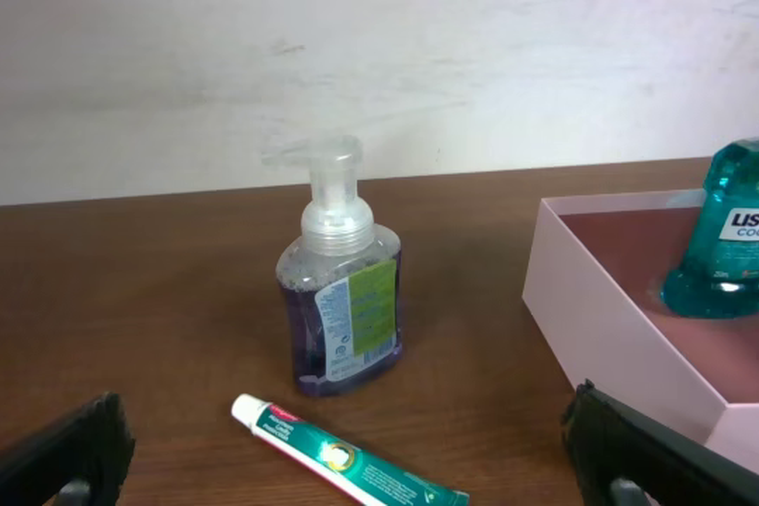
Prompt: Compared with the spot now at the image centre, does the shallow white-walled box near (740, 359) slip out of the picture earlier or later when the camera turns right?
Response: later

Prompt: Someone told to hand over the left one of the toothpaste tube and the teal mouthwash bottle near (724, 283), as seen in this photo, gives the toothpaste tube. Was that wrong?
Response: no

Prompt: If you extend the line from the teal mouthwash bottle near (724, 283) through the soap pump bottle near (340, 262) beyond the soap pump bottle near (340, 262), does it keep heading right or left horizontally?
Response: left

Prompt: Which is nearer to bumping into the bottom border of the picture: the teal mouthwash bottle near (724, 283) or the toothpaste tube?
Response: the toothpaste tube

Prompt: After flipping this image so left swaps with right, is the shallow white-walled box near (740, 359) on the right or left?
Response: left

